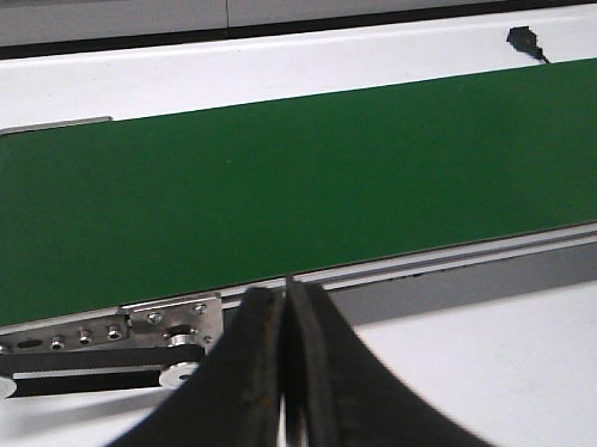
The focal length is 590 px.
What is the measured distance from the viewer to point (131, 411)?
34.6 centimetres

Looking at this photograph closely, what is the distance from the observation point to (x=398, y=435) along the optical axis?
0.225 feet

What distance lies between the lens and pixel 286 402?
0.11m

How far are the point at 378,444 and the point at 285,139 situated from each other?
341mm

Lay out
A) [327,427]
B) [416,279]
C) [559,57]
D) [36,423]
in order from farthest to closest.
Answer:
[559,57], [416,279], [36,423], [327,427]

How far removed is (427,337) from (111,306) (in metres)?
0.20

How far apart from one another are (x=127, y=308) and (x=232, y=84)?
28.6 cm

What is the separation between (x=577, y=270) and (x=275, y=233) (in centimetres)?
21.7

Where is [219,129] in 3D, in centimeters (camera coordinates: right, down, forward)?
(-5.5, -6.5, 40.1)

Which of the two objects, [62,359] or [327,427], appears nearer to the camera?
[327,427]

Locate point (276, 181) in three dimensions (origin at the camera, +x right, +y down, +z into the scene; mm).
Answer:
(-14, -27, 373)

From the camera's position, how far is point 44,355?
299 mm

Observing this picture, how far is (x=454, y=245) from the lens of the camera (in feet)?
1.14

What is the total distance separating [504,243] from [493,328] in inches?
2.65

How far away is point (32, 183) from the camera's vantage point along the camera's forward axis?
364 mm

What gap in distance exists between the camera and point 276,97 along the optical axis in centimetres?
52.7

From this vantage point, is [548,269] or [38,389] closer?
[38,389]

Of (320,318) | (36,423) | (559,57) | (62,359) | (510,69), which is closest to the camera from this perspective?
(320,318)

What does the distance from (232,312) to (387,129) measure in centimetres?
16.7

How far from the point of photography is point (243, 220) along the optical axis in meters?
0.35

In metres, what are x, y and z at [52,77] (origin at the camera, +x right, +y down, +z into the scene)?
(-0.227, -0.135, 0.530)

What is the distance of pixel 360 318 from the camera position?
0.39 m

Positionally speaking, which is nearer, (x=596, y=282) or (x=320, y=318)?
(x=320, y=318)
